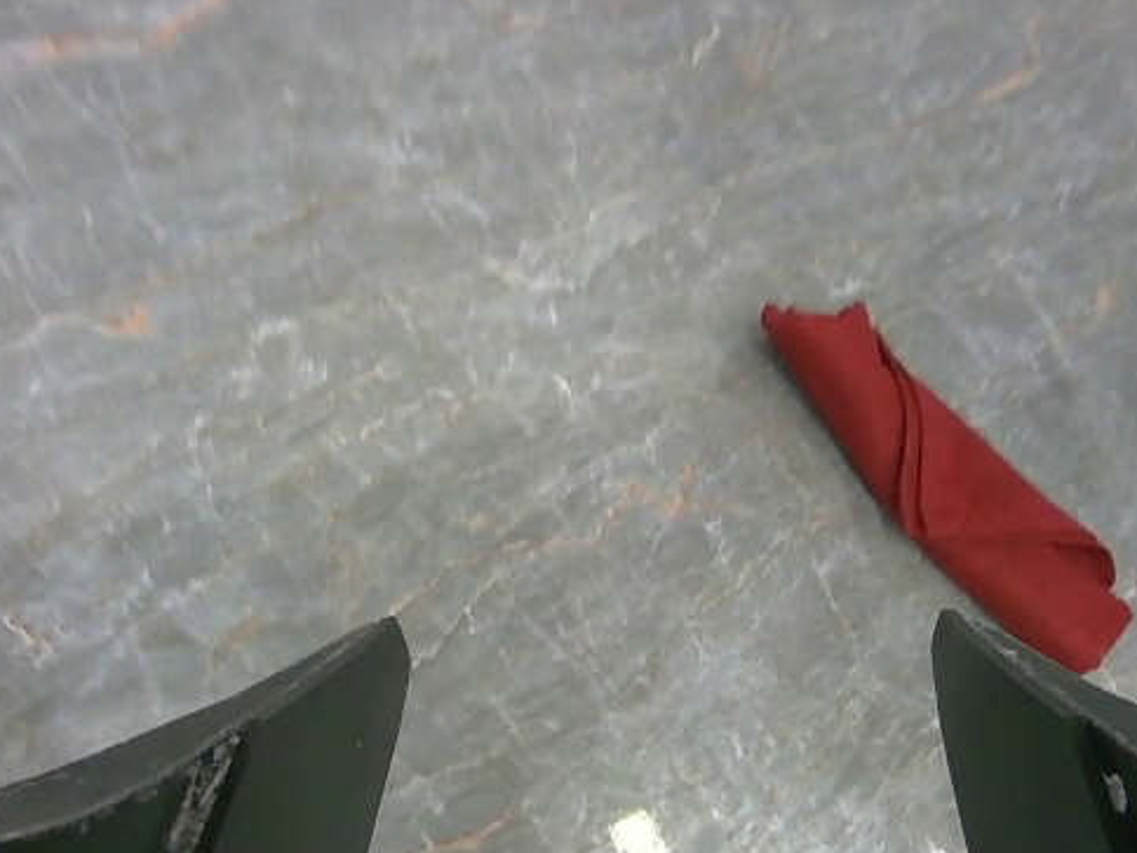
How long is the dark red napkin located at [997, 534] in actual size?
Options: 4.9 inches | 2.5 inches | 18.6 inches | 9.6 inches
9.6 inches
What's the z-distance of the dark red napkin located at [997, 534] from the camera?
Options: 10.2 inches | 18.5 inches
18.5 inches
